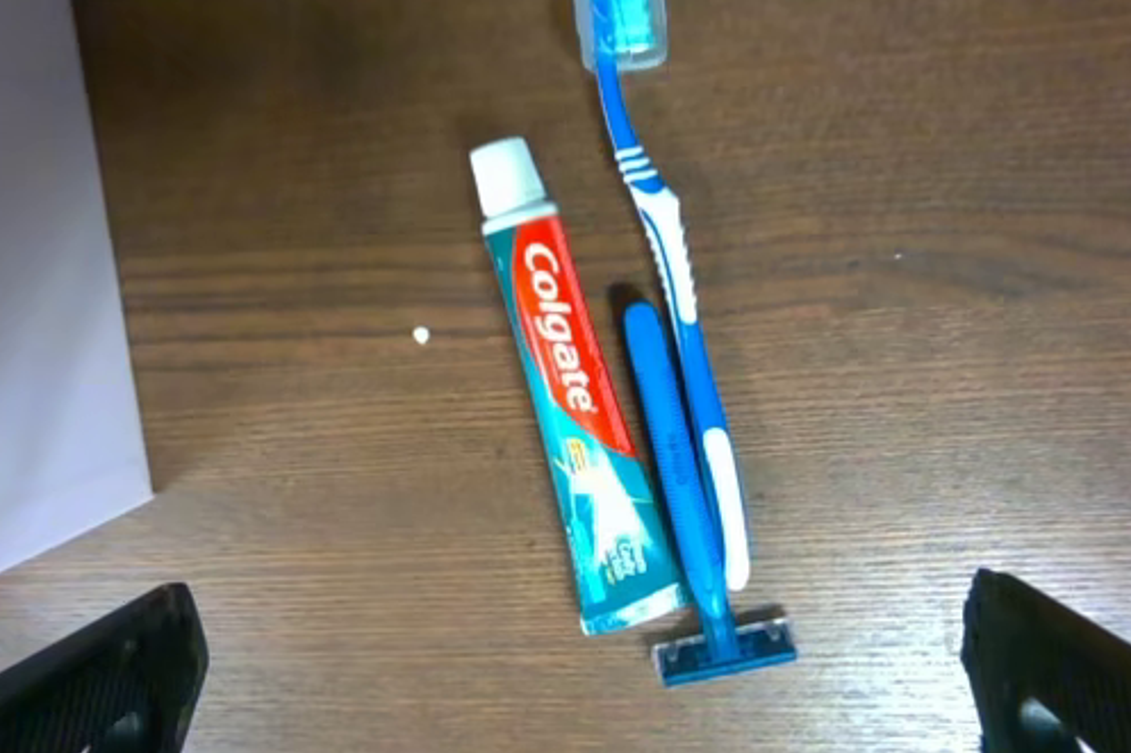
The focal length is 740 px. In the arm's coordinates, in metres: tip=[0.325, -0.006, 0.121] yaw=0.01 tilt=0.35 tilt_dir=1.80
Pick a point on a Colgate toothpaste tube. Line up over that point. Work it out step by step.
Colgate toothpaste tube: pixel (567, 415)
Where the gripper would land: (589, 444)
Error right in the image ~ -0.007 m
Error up in the image ~ 0.008 m
Image right, in the arm's axes = (cos(yaw), sin(yaw)) = (cos(0.01), sin(0.01)) = (1.000, 0.010)
Image up, in the arm's axes = (-sin(yaw), cos(yaw)) = (-0.010, 1.000)
Move = error right * image right + error up * image up = -0.007 * (1.000, 0.010) + 0.008 * (-0.010, 1.000) = (-0.007, 0.008) m
Target = tip + move = (0.325, -0.006) + (-0.007, 0.008) = (0.318, 0.002) m
Length of the move = sqrt((-0.007)**2 + 0.008**2) = 0.011 m
Lined up already (within 0.02 m)? 0.011 < 0.02, so yes
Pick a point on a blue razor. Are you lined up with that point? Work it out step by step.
Blue razor: pixel (681, 517)
Where the gripper would land: (589, 444)
Error right in the image ~ 0.026 m
Error up in the image ~ -0.021 m
Image right, in the arm's axes = (cos(yaw), sin(yaw)) = (cos(0.01), sin(0.01)) = (1.000, 0.010)
Image up, in the arm's axes = (-sin(yaw), cos(yaw)) = (-0.010, 1.000)
Move = error right * image right + error up * image up = 0.026 * (1.000, 0.010) + (-0.021) * (-0.010, 1.000) = (0.026, -0.021) m
Target = tip + move = (0.325, -0.006) + (0.026, -0.021) = (0.351, -0.027) m
Length of the move = sqrt(0.026**2 + (-0.021)**2) = 0.033 m
Lined up (within 0.02 m)? 0.033 >= 0.02, so no
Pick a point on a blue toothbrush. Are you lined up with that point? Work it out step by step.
Blue toothbrush: pixel (665, 244)
Where the gripper would land: (589, 444)
Error right in the image ~ 0.020 m
Error up in the image ~ 0.056 m
Image right, in the arm's axes = (cos(yaw), sin(yaw)) = (cos(0.01), sin(0.01)) = (1.000, 0.010)
Image up, in the arm's axes = (-sin(yaw), cos(yaw)) = (-0.010, 1.000)
Move = error right * image right + error up * image up = 0.020 * (1.000, 0.010) + 0.056 * (-0.010, 1.000) = (0.019, 0.056) m
Target = tip + move = (0.325, -0.006) + (0.019, 0.056) = (0.344, 0.050) m
Length of the move = sqrt(0.019**2 + 0.056**2) = 0.059 m
Lined up (within 0.02 m)? 0.059 >= 0.02, so no
